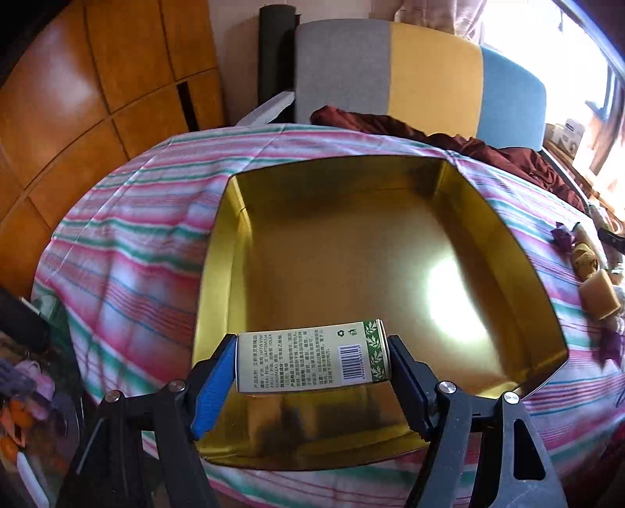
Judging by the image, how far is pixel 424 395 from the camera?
0.068 metres

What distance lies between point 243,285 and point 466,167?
0.423m

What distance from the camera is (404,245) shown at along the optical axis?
236 mm

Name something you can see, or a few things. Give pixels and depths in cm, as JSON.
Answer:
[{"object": "open gold box", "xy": [367, 266], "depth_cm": 22.3}, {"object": "small pale green carton", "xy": [313, 358], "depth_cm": 10.1}]

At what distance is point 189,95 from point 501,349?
125.7cm

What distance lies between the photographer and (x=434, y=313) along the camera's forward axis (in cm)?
18.9

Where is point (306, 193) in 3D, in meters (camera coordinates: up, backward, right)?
(0.099, -0.285, -0.005)

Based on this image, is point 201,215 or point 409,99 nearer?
point 201,215

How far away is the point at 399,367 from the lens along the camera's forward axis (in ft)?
0.289

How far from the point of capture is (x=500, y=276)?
195 millimetres

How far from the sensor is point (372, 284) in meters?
0.211

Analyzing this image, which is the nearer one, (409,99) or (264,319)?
(264,319)

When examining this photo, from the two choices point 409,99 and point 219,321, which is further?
point 409,99

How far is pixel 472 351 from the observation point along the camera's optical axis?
16.4 cm

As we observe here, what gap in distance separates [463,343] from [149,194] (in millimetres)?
512

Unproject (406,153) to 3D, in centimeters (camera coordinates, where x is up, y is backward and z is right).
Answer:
(21.0, -35.8, 16.7)

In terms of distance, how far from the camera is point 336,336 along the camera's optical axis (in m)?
0.106

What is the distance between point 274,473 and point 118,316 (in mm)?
222
